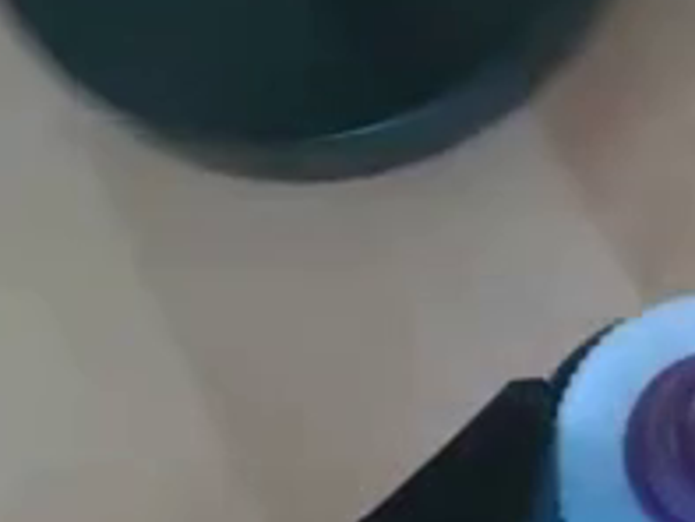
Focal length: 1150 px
3D distance between the spot at [188, 65] and the spot at [5, 488]	101 millimetres
lens-to-spot at [75, 238] distance	277 millimetres
the spot at [643, 382] or the spot at [188, 65] in front	The spot at [643, 382]
the spot at [192, 178] depth from viewpoint	273 millimetres
closer to camera (the spot at [478, 446] vs the spot at [583, 75])	The spot at [478, 446]
the spot at [5, 488] distance to camera	267 millimetres
the spot at [75, 238] to the spot at [643, 382] dist	203 millimetres
spatial distance the spot at [583, 75] to the spot at [192, 178]	93 millimetres
